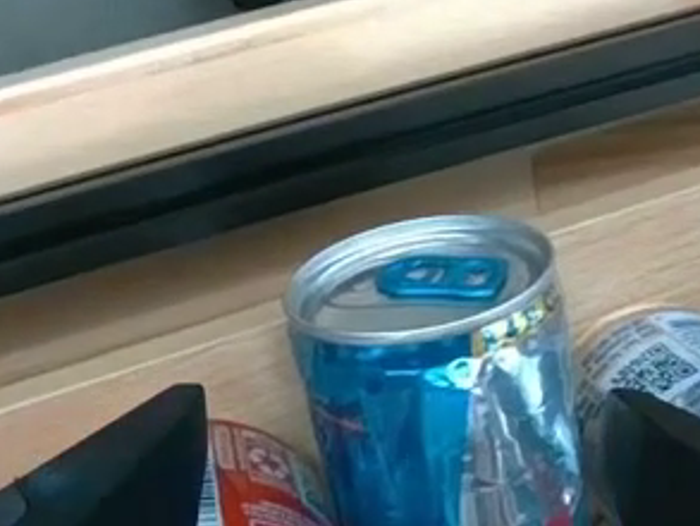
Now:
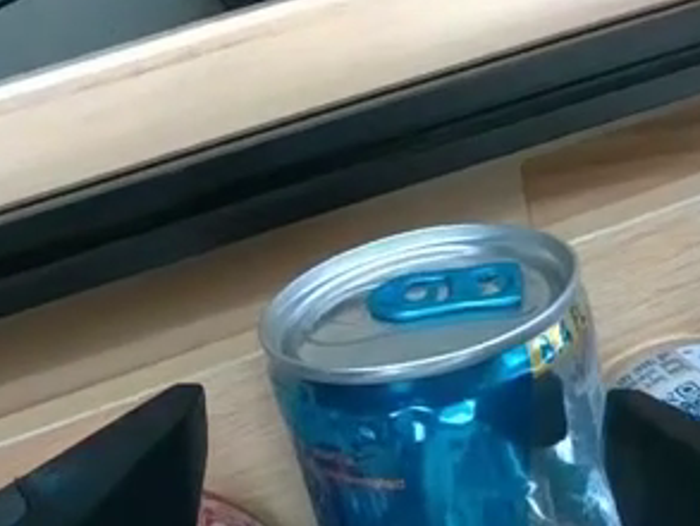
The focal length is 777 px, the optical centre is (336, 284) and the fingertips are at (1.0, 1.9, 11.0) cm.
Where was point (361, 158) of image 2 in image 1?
[371, 152]
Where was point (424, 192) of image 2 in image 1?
[436, 179]
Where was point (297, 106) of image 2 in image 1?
[307, 105]
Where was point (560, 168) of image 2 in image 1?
[565, 159]
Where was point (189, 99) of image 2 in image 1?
[208, 95]
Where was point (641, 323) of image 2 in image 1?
[633, 298]
